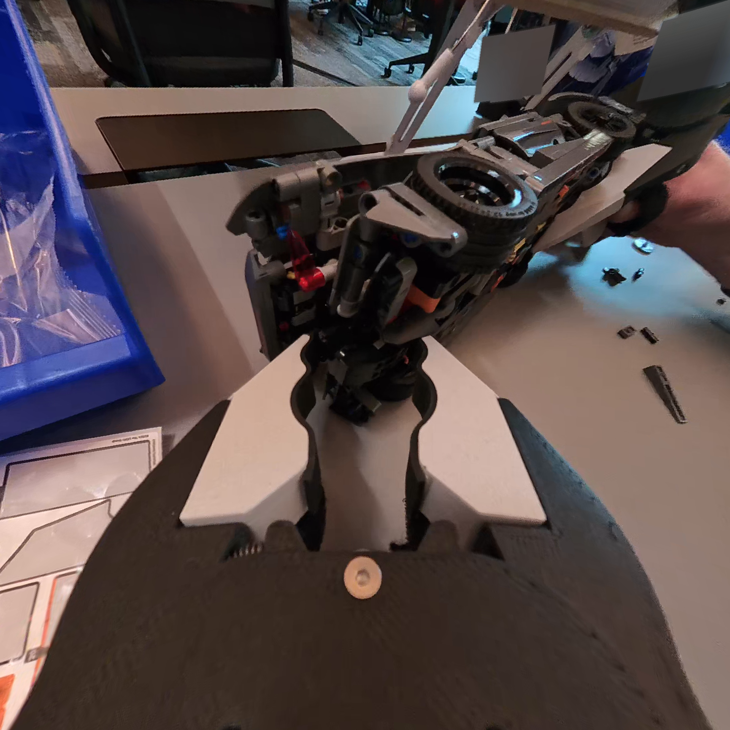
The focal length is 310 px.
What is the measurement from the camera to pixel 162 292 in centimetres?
20.6

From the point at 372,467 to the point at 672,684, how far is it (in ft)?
0.452

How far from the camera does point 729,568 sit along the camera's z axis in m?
0.184

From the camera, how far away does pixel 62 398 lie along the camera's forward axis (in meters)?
0.122

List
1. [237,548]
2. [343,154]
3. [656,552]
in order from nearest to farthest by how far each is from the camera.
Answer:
[237,548] < [656,552] < [343,154]

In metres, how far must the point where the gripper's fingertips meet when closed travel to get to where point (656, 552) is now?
0.215

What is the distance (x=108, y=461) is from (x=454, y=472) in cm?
16.3

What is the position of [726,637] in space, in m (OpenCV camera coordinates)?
(0.192, 0.145, 0.163)

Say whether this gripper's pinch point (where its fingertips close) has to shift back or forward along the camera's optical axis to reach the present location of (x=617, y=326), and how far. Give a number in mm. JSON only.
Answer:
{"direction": "forward", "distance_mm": 135}

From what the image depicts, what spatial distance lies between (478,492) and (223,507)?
0.054m

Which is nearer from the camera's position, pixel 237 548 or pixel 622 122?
pixel 237 548

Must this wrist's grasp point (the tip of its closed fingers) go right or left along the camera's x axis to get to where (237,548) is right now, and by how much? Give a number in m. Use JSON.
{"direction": "left", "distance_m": 0.025}

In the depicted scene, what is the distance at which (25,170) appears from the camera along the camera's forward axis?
21.1cm

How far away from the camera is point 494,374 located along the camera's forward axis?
0.745 ft

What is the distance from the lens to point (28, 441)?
0.146 m

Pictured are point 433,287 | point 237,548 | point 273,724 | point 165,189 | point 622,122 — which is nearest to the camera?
point 273,724

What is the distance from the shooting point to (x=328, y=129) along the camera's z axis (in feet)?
1.244

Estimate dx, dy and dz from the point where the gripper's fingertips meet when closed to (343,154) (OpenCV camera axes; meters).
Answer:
(-0.026, -0.235, 0.214)

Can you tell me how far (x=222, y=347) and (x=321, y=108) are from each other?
39.8cm

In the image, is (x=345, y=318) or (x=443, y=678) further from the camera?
(x=345, y=318)

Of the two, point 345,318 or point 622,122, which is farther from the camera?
point 622,122

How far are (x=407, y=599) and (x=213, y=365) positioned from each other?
17.4 centimetres

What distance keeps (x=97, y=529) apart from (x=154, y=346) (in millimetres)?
98

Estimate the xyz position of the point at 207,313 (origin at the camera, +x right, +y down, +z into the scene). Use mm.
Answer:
(-105, -34, 205)

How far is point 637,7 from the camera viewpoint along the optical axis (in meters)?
0.230

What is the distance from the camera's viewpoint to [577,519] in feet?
0.200

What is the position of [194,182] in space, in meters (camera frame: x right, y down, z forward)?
(-0.153, -0.163, 0.273)
